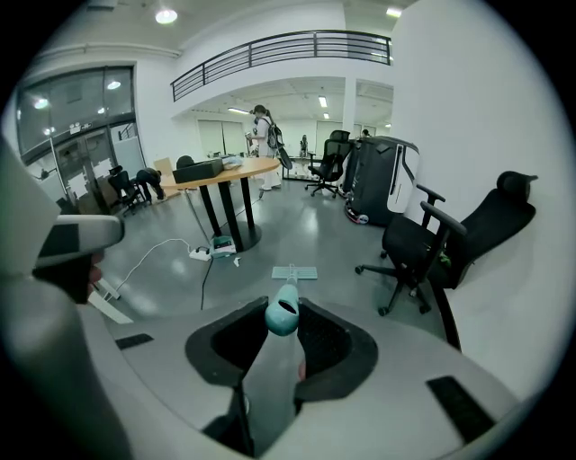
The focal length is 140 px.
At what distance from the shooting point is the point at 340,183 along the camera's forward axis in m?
2.542

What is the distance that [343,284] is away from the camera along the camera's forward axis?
94.4 cm

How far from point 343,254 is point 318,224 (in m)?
0.542

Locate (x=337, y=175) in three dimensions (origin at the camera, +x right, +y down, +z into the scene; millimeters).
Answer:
(843, -950, 2146)

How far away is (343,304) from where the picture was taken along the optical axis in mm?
815

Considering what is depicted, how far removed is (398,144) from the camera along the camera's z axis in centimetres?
103.1

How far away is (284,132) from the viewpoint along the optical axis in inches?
190.34

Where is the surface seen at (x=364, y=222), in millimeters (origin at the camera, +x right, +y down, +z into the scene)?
(963, -111, 1557)

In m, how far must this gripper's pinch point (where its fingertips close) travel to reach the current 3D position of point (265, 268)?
1.025

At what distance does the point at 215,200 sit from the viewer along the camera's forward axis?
2.344m

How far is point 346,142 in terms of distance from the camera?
5.757ft

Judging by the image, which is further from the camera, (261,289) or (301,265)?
(301,265)

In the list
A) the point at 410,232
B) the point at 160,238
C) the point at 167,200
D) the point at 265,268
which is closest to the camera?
the point at 410,232

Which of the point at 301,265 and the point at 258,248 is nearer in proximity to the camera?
the point at 301,265

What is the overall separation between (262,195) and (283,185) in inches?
27.94

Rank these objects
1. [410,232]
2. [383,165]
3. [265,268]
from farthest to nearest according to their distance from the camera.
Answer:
[383,165] > [265,268] > [410,232]

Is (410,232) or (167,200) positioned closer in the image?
(410,232)

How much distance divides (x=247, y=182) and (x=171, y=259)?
110.6cm

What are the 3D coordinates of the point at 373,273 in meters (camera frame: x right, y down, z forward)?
(0.715, 0.355, 1.002)

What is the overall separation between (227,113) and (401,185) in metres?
6.395

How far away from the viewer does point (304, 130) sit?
4676 mm

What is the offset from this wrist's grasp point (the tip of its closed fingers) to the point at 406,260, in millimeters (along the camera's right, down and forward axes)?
(639, 101, 474)

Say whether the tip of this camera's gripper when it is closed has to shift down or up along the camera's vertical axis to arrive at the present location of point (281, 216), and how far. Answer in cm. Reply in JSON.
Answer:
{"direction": "up", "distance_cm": 24.0}

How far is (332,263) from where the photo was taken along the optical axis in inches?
43.91

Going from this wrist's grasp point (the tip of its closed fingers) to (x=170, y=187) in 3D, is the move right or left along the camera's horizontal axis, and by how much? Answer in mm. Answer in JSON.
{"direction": "left", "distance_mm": 668}

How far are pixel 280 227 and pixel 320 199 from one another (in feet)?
3.466

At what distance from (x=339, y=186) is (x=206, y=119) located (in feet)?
17.355
